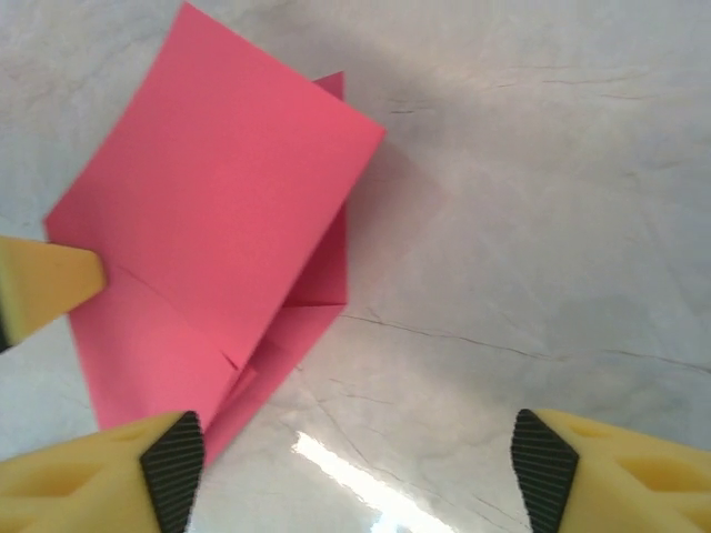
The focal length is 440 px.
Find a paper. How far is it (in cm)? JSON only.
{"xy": [206, 202], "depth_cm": 16.5}
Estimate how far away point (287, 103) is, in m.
0.149
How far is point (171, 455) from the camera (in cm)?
8.0
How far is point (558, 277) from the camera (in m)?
0.134
